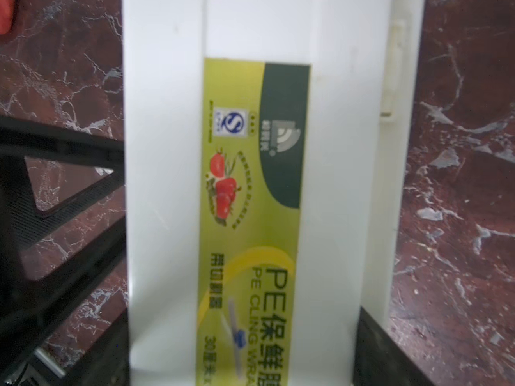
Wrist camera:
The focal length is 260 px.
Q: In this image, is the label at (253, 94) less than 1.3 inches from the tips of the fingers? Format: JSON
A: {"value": false}
